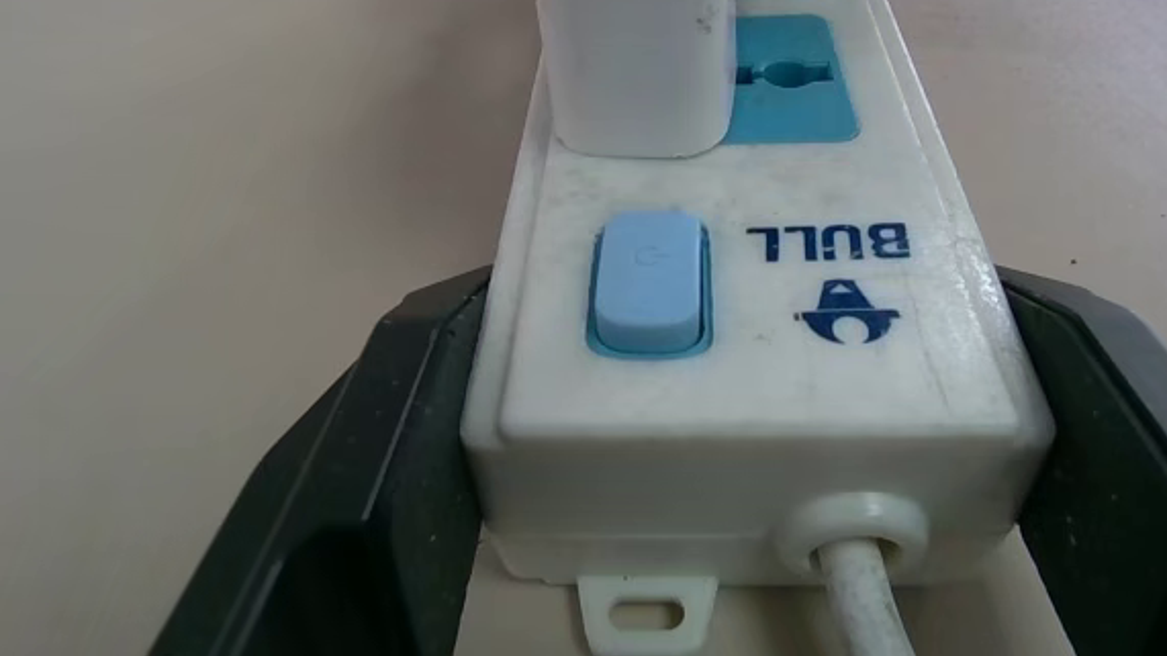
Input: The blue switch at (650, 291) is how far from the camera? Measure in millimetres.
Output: 85 mm.
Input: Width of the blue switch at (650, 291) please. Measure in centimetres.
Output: 1.2 cm.
